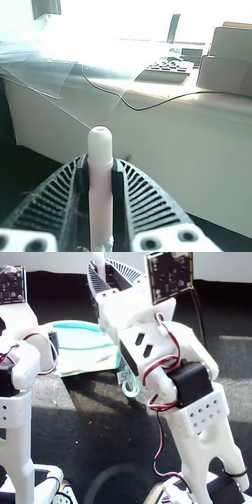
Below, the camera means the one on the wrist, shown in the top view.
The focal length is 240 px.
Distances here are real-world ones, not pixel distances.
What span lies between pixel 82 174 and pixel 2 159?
698 millimetres

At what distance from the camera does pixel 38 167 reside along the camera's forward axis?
2.241ft

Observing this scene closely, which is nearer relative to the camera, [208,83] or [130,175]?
[130,175]

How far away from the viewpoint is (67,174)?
115 millimetres

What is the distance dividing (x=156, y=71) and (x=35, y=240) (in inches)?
18.19

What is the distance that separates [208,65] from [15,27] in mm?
633

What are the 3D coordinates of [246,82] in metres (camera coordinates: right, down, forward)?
(0.193, -0.069, 0.387)

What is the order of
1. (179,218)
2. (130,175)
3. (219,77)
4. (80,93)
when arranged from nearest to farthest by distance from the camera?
(179,218), (130,175), (219,77), (80,93)

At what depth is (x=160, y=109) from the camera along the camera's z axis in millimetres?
447

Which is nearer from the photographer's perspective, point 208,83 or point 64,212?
point 64,212

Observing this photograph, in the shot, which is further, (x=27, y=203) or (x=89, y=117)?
(x=89, y=117)

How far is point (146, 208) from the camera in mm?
92

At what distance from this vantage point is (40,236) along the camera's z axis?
2.89 inches

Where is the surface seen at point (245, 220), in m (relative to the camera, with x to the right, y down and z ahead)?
(0.225, 0.179, 0.454)

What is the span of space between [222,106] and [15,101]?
59.7 cm

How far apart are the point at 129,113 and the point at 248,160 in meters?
0.232

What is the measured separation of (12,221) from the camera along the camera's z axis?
0.082m

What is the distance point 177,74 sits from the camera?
489mm

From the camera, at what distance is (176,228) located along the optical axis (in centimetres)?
7.9

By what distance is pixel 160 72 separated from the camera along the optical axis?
49.6cm

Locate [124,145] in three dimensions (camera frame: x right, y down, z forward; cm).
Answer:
(-0.4, 4.4, 53.9)

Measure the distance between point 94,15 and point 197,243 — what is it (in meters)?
0.865

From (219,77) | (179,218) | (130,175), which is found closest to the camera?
(179,218)
